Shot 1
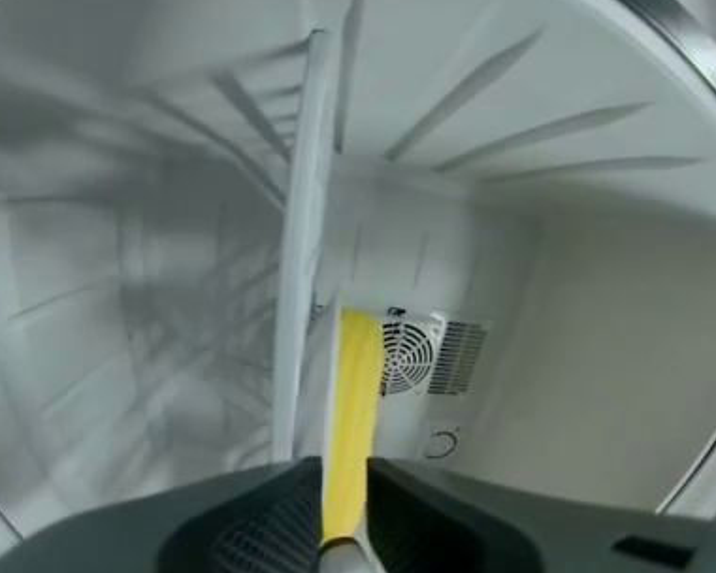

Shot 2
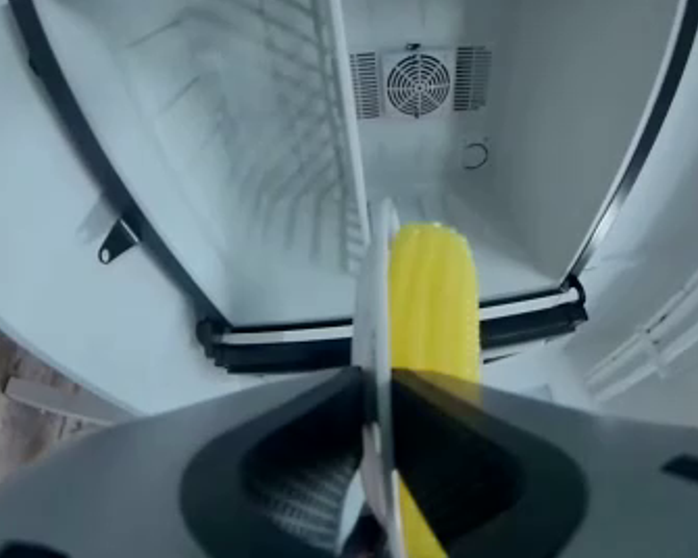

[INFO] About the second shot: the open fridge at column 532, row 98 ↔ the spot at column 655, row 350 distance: 2.385 meters
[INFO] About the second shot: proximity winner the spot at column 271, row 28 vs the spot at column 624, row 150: The spot at column 624, row 150
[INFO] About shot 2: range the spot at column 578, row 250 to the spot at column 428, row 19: 0.315 meters
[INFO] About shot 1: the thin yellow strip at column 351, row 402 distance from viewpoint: 0.155 meters
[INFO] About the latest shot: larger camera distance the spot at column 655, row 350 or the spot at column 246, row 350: The spot at column 655, row 350
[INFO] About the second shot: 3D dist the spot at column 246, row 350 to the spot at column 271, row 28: 0.378 meters
